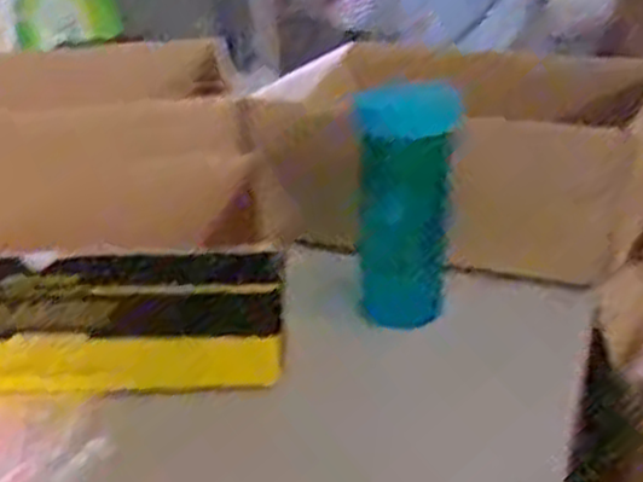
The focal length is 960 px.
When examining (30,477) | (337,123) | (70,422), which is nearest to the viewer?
(30,477)

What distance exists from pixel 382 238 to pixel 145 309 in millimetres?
200

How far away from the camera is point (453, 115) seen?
683mm

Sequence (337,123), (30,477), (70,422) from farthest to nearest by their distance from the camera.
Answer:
(337,123), (70,422), (30,477)

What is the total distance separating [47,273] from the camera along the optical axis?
0.595m

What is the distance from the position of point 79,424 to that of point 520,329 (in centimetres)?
36.3

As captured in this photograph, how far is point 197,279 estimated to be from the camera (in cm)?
60.4

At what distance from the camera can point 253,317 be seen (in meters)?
0.610

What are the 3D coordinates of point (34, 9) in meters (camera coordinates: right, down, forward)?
(-0.483, -0.391, 1.604)

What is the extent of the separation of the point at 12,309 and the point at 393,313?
277mm

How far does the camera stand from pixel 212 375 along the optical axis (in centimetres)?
62.7

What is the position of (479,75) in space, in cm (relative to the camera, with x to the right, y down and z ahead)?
(16.6, -17.5, 106.4)

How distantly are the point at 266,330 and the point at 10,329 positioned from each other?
0.165 meters

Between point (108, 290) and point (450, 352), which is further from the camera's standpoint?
point (450, 352)

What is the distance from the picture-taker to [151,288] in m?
0.604

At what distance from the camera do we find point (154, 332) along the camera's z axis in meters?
0.614

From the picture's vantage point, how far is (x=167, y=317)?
61.1 centimetres

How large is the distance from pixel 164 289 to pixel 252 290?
5.6 cm

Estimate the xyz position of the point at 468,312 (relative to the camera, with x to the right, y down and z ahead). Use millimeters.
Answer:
(115, 57, 778)

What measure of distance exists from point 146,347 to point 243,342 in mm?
63

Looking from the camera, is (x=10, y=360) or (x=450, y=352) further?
(x=450, y=352)

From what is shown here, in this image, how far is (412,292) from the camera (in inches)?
27.98

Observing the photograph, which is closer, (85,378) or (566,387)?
(85,378)
